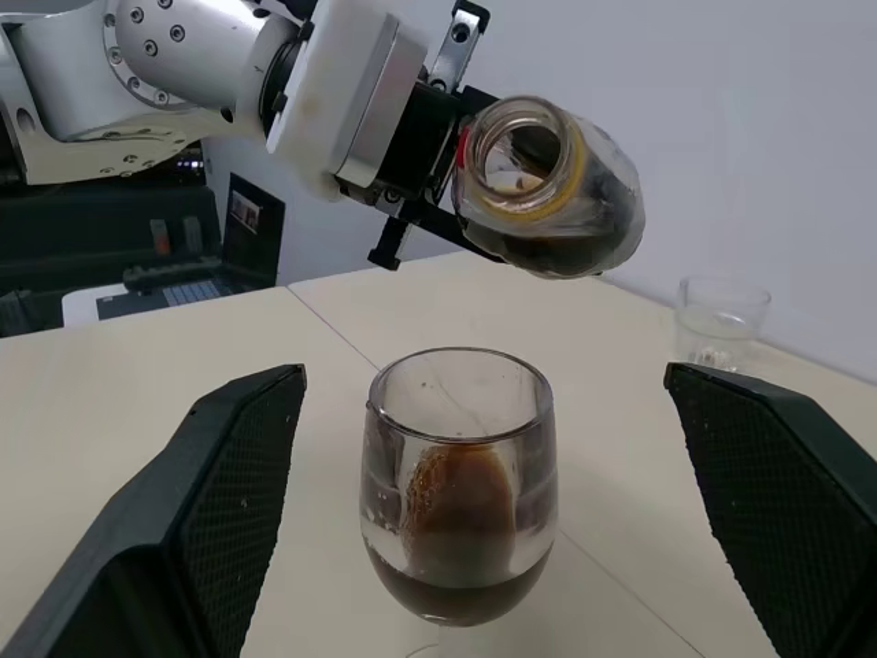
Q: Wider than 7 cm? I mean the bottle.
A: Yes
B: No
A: B
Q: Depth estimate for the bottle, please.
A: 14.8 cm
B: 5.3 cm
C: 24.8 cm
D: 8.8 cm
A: A
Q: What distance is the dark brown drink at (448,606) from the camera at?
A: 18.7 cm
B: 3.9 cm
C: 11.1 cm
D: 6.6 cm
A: A
